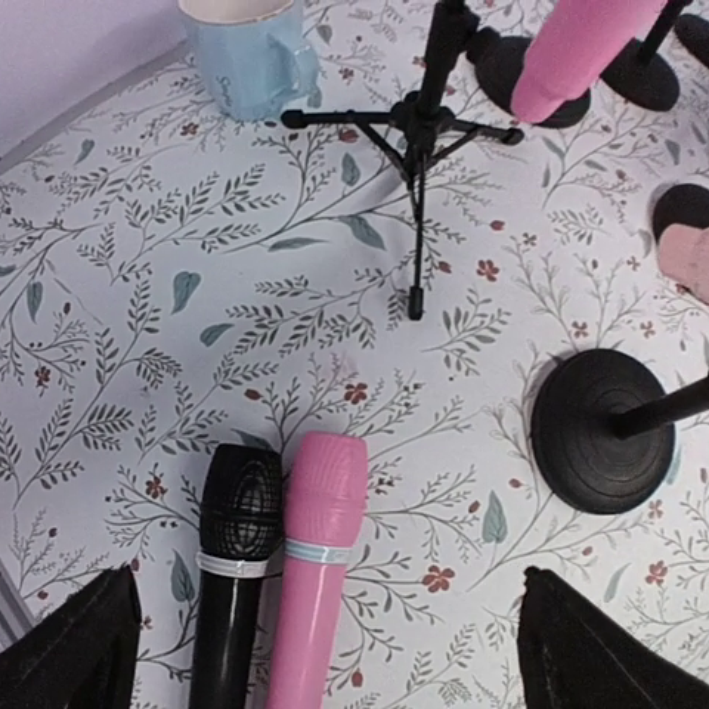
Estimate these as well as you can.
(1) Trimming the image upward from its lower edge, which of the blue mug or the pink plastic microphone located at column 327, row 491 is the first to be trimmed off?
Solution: the pink plastic microphone
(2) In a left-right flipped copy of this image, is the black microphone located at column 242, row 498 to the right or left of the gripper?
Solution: right
